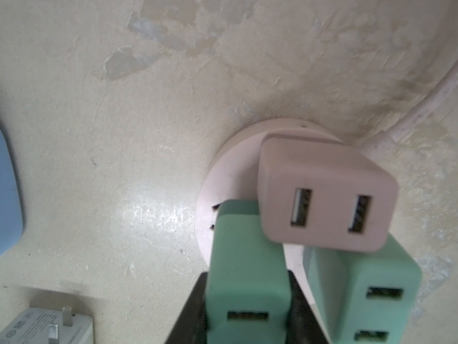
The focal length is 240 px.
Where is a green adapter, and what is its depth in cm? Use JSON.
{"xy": [247, 296], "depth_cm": 6.8}
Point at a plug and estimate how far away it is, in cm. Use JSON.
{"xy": [326, 194], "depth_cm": 7.2}
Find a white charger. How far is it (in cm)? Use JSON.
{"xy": [47, 338], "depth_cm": 16.4}
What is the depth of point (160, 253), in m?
0.17
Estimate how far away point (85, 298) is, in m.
0.18
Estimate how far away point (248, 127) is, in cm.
13.5
